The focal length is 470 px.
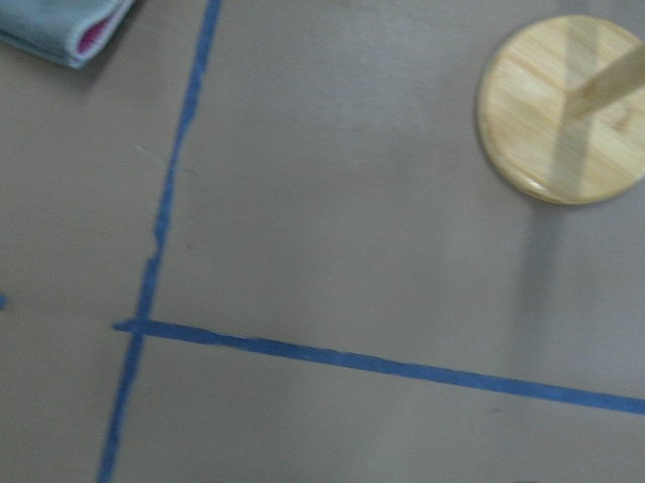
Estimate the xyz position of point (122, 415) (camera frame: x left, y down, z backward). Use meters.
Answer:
(0.131, 0.115, -0.304)

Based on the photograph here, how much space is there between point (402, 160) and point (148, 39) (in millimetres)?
195

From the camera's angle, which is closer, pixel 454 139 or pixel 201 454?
pixel 201 454

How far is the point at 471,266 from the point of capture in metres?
0.319

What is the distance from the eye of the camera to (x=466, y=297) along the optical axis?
31.7 cm

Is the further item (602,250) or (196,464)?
(602,250)

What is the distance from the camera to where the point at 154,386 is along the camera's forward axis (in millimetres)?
306

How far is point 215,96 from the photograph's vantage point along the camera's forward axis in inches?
12.64

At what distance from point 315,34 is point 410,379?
247mm

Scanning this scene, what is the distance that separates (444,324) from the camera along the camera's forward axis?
31.5cm

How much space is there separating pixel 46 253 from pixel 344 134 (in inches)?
8.47

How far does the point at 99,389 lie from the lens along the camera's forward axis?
11.99 inches

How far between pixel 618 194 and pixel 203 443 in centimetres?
32.4

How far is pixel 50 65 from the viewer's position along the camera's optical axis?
0.319 m

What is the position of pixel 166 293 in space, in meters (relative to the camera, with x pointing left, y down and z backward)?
(0.105, 0.036, -0.310)

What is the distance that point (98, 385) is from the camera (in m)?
0.305

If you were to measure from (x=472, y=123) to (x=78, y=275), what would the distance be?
28.7 cm

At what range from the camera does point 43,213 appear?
312 millimetres

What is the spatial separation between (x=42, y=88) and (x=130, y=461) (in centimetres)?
25.7

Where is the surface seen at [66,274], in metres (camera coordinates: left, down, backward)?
(0.171, 0.023, -0.309)
